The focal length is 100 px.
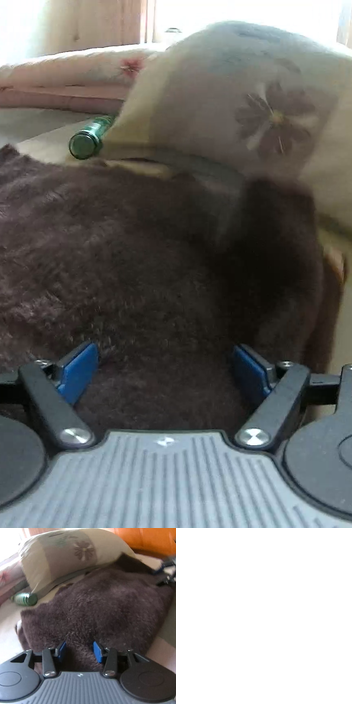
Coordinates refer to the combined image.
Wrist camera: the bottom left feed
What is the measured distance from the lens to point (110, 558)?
0.47 metres

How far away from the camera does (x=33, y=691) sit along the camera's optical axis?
0.131ft

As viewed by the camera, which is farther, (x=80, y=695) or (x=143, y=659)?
(x=143, y=659)

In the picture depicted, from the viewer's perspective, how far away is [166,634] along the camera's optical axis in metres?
0.14

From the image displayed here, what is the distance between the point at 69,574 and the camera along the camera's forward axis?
0.40 metres

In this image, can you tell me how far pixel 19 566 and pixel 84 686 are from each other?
1.906 feet

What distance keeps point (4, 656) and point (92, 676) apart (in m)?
0.27

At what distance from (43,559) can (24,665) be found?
0.38 m

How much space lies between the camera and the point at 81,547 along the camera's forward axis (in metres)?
0.38

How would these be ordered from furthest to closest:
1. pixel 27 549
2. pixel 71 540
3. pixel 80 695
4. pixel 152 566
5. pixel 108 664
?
1. pixel 152 566
2. pixel 71 540
3. pixel 27 549
4. pixel 108 664
5. pixel 80 695

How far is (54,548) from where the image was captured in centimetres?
32.9

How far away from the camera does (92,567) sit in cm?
44.3

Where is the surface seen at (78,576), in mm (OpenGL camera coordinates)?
(-37, 166, -409)

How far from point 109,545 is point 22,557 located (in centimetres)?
42.4

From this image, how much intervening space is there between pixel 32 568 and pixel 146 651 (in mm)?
414

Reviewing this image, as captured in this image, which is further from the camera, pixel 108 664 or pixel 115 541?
pixel 115 541

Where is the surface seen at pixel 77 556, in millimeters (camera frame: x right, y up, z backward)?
(-40, 249, -378)

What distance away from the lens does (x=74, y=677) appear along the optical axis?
0.06 metres

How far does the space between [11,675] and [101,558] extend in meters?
0.52

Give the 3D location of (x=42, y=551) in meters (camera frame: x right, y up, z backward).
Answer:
(-0.170, 0.256, -0.314)

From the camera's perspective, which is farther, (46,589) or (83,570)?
(83,570)

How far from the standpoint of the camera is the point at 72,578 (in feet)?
1.33

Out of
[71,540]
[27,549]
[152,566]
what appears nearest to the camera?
[27,549]
